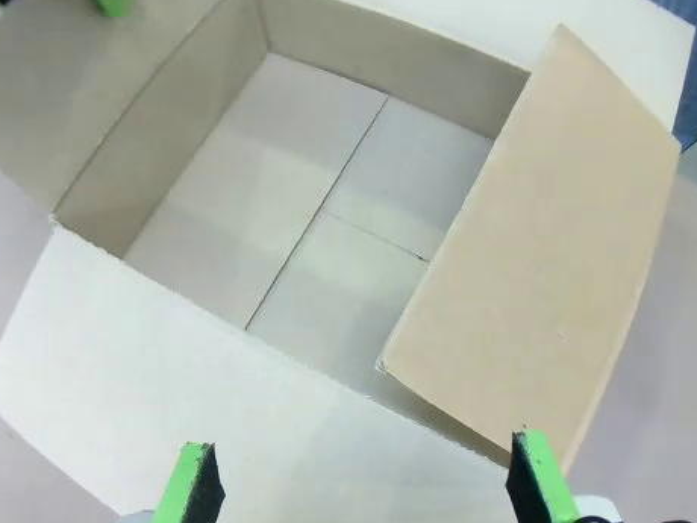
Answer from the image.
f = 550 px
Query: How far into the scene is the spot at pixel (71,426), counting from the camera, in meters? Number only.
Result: 0.284
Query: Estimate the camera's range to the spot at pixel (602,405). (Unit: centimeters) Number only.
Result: 36.7
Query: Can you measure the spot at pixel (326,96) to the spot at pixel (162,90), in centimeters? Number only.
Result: 14.9
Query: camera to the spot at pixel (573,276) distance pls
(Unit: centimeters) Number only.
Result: 27.4
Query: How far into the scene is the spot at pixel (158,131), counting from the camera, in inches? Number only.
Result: 15.6
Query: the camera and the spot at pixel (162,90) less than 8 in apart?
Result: no
